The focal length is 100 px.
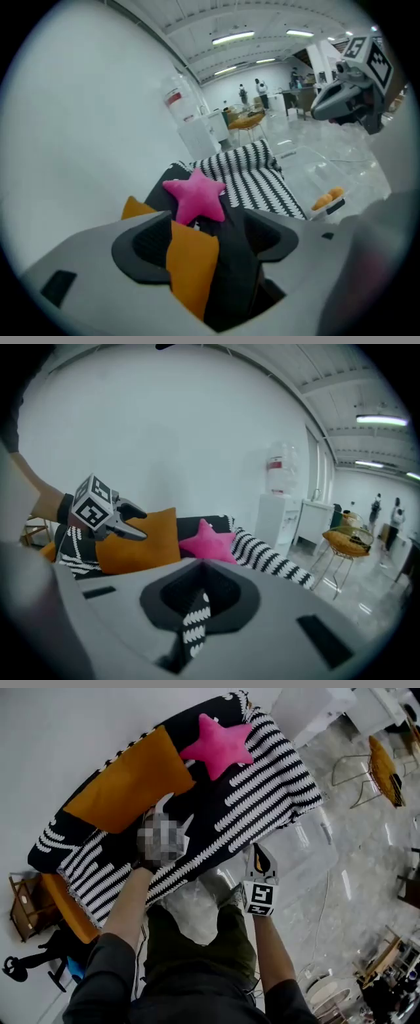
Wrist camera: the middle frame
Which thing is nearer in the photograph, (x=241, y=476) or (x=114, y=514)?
(x=114, y=514)

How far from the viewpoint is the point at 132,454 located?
1.744 feet

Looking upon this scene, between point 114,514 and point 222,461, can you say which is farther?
point 222,461

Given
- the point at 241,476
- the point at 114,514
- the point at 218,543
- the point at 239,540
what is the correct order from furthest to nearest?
the point at 241,476, the point at 239,540, the point at 218,543, the point at 114,514

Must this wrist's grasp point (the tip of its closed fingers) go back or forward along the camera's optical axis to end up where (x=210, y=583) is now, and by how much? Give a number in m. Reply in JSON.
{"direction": "back", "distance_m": 0.020}

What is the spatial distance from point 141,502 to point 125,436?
501 millimetres

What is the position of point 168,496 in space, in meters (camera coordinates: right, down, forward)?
(-0.261, -0.109, 0.670)

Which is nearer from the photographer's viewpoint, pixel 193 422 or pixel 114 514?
pixel 114 514

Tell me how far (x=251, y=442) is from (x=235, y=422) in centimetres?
22.3

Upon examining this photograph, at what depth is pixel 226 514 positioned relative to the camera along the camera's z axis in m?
0.83

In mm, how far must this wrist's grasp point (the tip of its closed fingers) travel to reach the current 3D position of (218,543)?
491

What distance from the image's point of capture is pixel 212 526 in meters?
0.73

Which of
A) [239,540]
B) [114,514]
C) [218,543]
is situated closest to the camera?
[114,514]

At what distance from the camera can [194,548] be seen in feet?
1.86

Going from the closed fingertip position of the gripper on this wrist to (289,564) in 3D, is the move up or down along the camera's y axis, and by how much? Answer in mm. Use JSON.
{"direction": "down", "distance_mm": 198}

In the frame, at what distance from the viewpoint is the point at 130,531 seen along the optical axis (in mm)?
213

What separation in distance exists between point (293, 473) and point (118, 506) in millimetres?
1118

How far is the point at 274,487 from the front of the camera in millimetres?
762

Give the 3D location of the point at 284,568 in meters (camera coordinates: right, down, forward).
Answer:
(0.376, 0.267, 0.359)

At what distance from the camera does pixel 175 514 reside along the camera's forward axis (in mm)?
601

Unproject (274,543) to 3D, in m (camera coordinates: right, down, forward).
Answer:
(0.595, 0.274, 0.728)

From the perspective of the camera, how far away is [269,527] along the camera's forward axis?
79.2cm

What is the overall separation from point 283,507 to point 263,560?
1.494ft

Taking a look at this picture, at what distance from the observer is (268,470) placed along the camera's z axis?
0.79 m

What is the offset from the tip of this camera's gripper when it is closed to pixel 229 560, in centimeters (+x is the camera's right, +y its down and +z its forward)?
(15.5, 24.4, 45.9)

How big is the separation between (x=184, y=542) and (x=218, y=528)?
27.0 cm

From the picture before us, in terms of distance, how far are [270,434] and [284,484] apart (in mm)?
609
